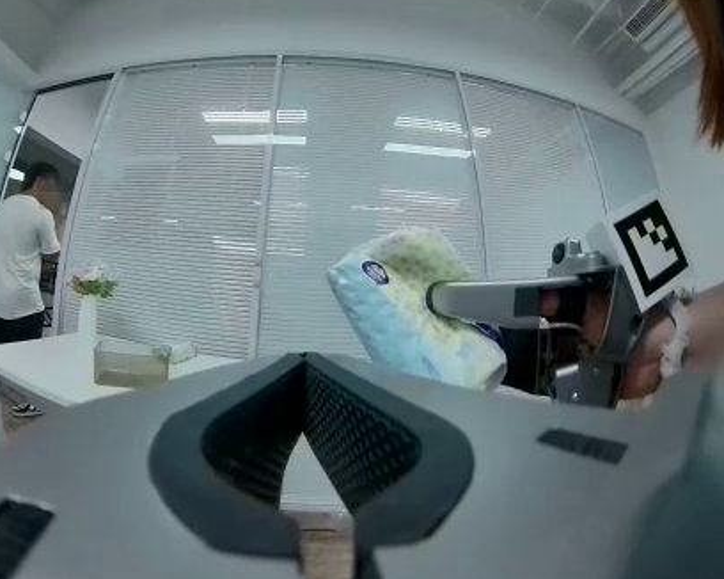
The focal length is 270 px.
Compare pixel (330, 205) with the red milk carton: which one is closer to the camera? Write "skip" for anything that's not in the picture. skip
Judging by depth only, is the small vase nearer to the viewer than pixel (424, 288)? Write "skip" for anything that's not in the picture. No.
